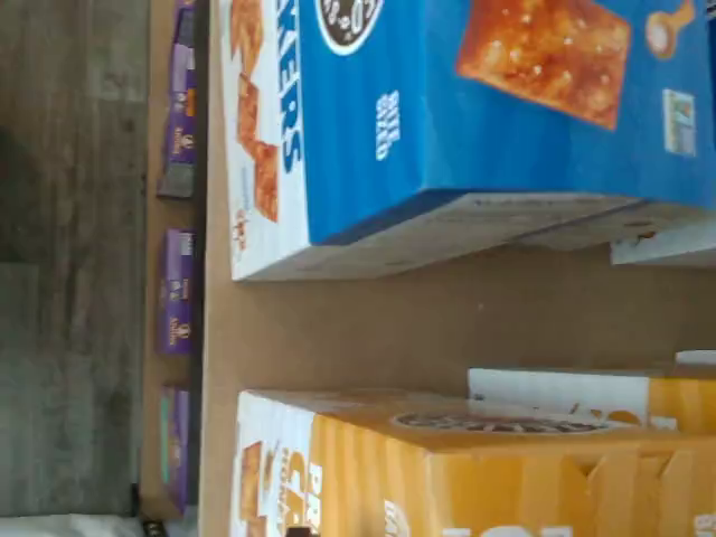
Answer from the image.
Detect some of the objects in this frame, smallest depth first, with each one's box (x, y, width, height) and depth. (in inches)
- blue cracker box: [219, 0, 497, 280], 6.0 in
- yellow cracker box: [469, 367, 247, 66], 8.7 in
- purple box: [157, 229, 38, 126], 29.8 in
- purple box: [160, 387, 29, 127], 31.1 in
- purple box: [158, 0, 39, 198], 33.6 in

